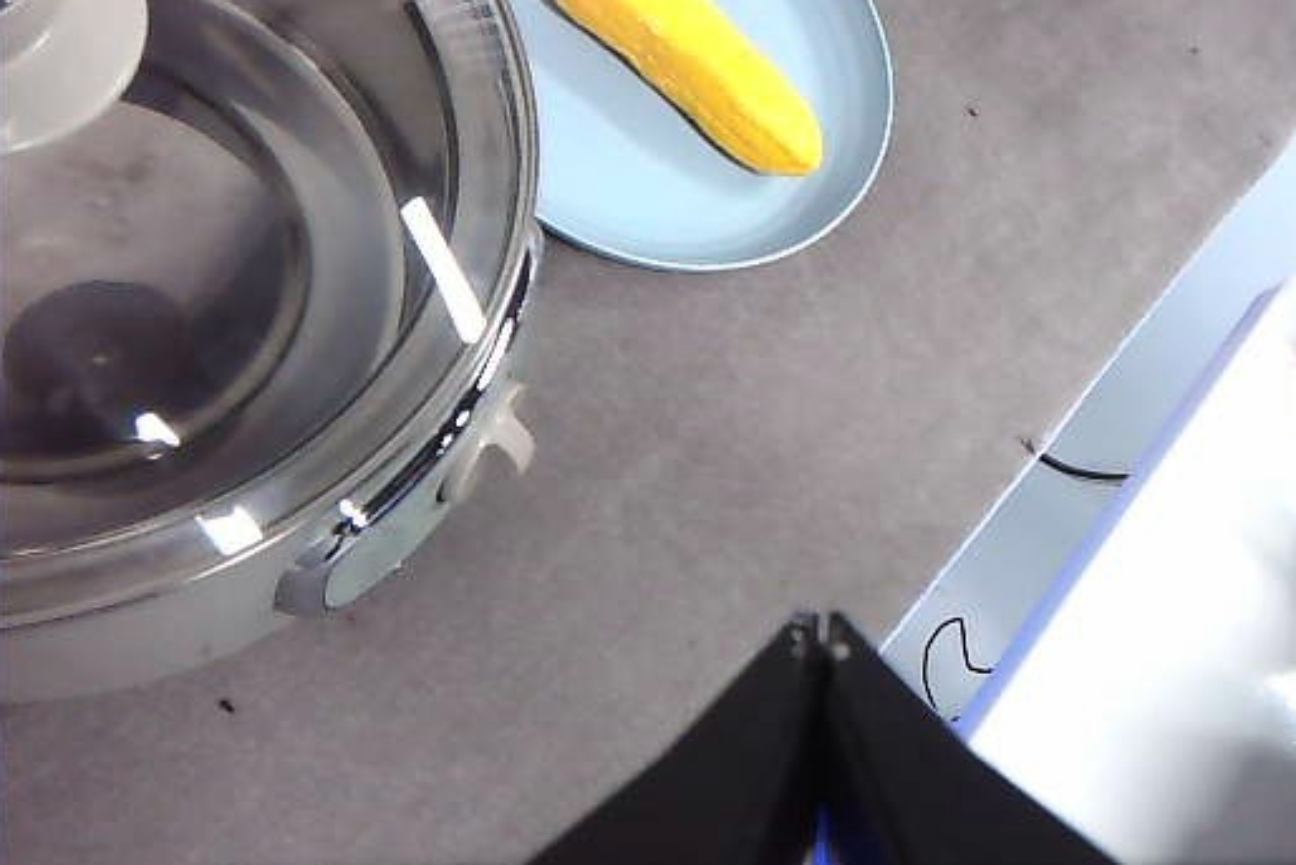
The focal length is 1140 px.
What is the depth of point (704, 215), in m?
0.457
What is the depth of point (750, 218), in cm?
46.5
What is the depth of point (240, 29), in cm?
34.4
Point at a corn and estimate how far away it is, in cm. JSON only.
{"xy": [679, 36], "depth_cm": 44.0}
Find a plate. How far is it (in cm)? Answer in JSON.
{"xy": [838, 107], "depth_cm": 49.3}
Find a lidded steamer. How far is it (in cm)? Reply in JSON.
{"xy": [371, 545], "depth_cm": 29.0}
